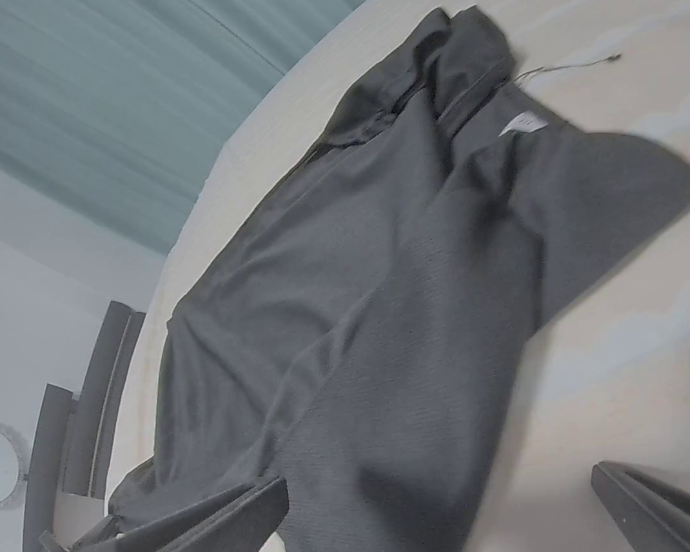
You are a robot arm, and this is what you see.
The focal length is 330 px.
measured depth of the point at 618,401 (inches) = 2.7
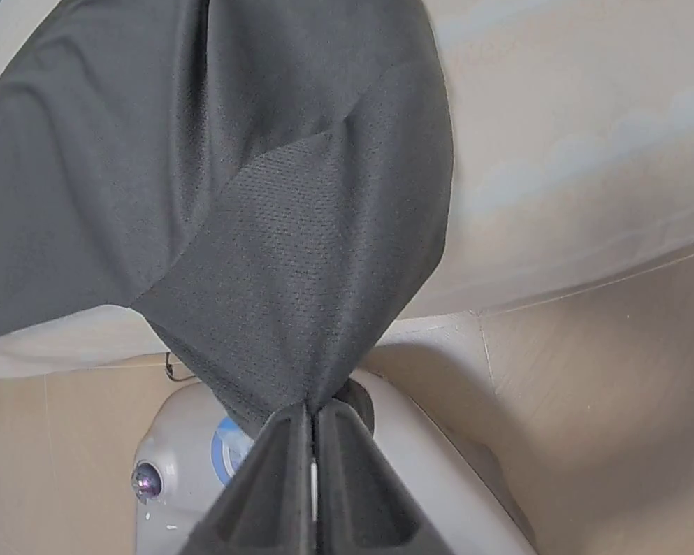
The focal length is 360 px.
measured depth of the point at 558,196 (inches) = 5.1
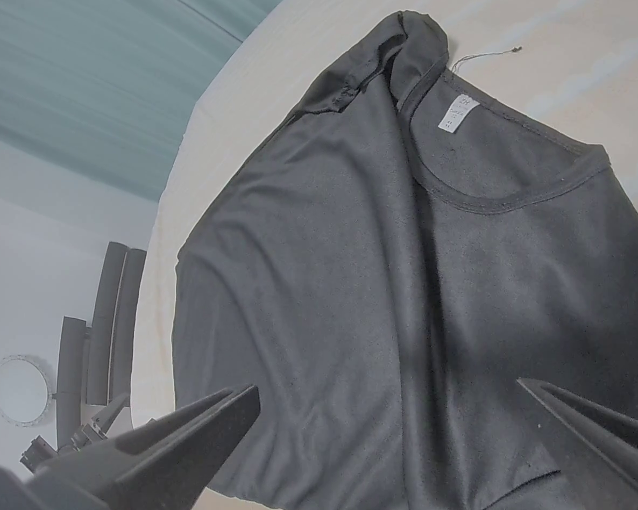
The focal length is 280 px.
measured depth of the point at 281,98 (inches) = 16.2
